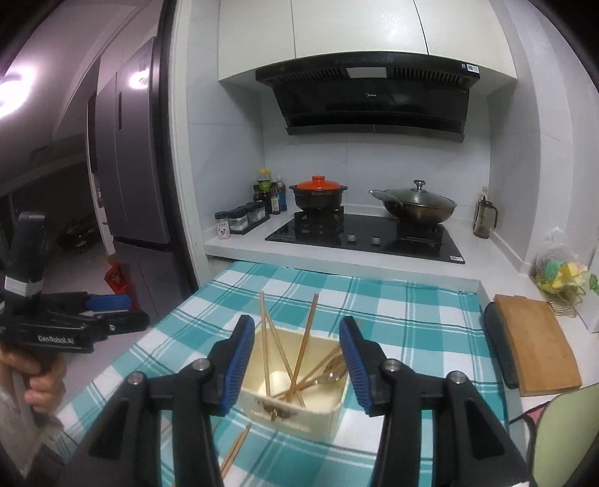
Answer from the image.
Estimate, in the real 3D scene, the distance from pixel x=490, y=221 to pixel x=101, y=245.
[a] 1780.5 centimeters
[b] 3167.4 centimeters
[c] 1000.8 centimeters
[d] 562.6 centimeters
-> d
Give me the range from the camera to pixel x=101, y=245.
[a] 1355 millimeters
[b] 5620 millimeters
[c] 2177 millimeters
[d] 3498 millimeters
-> d
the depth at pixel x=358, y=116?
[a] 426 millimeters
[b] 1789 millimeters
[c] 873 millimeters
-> c
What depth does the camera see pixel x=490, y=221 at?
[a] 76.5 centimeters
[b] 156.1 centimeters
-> a
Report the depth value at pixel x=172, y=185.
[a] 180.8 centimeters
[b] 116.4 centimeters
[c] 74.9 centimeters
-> c
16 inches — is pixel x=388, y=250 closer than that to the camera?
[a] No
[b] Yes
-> a
